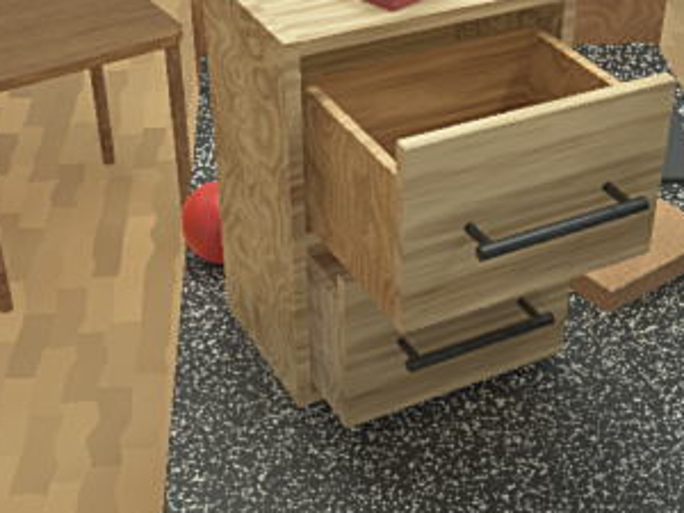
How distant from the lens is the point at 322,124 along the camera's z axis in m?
0.872

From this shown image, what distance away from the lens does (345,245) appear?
894 millimetres

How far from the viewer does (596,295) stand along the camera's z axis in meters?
1.140

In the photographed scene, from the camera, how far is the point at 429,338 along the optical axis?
98.4 centimetres

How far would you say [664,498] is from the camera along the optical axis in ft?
3.093

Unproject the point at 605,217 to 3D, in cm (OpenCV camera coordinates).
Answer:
(17.7, -2.6, 81.8)

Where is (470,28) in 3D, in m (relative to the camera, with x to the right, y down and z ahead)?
(0.114, -0.201, 1.078)

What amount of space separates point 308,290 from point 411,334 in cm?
9.1

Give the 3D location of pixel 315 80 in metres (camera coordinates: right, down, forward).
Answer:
(-0.019, -0.128, 0.897)

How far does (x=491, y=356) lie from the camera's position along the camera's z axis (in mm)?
1031

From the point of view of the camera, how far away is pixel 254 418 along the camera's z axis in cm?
102.6

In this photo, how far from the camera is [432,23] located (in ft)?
2.929

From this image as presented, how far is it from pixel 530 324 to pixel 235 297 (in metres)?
0.285

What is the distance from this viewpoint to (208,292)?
117.0 centimetres
